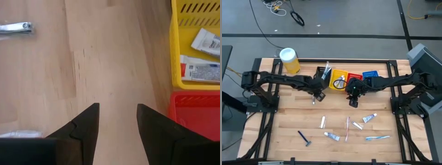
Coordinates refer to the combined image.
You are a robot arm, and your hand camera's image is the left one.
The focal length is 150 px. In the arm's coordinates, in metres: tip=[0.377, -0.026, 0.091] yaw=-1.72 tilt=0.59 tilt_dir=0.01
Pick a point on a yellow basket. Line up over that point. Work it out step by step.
Yellow basket: at (218, 27)
Going straight down, the gripper lands at: (122, 112)
Gap right in the picture ≈ 0.141 m
Gap up in the picture ≈ 0.121 m
Picture right, in the arm's axes = (cos(yaw), sin(yaw)) = (cos(-1.72), sin(-1.72)) = (-0.149, -0.989)
Picture up, in the arm's axes = (-sin(yaw), cos(yaw)) = (0.989, -0.149)
Move = gap right × picture right + gap up × picture up = 0.141 × (-0.149, -0.989) + 0.121 × (0.989, -0.149) = (0.099, -0.157) m
Goal = tip + move = (0.377, -0.026) + (0.099, -0.157) = (0.476, -0.183) m
Length of the move = √(0.099² + (-0.157)²) = 0.186 m
Lined up before the move (within 0.02 m)? 0.186 ≥ 0.02, so no
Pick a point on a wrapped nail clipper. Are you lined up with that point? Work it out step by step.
Wrapped nail clipper: at (9, 28)
Going straight down, the gripper lands at: (122, 112)
Gap right in the picture ≈ -0.178 m
Gap up in the picture ≈ 0.131 m
Picture right, in the arm's axes = (cos(yaw), sin(yaw)) = (cos(-1.72), sin(-1.72)) = (-0.149, -0.989)
Picture up, in the arm's axes = (-sin(yaw), cos(yaw)) = (0.989, -0.149)
Move = gap right × picture right + gap up × picture up = -0.178 × (-0.149, -0.989) + 0.131 × (0.989, -0.149) = (0.156, 0.157) m
Goal = tip + move = (0.377, -0.026) + (0.156, 0.157) = (0.533, 0.131) m
Length of the move = √(0.156² + 0.157²) = 0.221 m
Lined up (within 0.02 m)? 0.221 ≥ 0.02, so no
